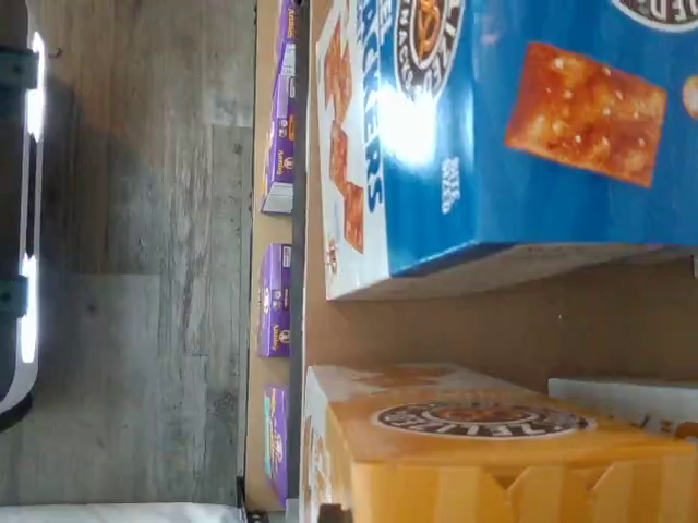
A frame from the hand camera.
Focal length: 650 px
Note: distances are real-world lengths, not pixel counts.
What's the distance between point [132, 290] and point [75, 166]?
~21.2 cm
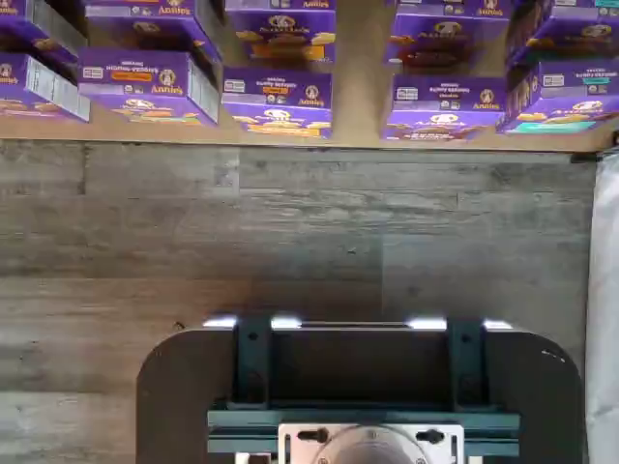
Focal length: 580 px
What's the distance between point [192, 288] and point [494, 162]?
~55.9 cm
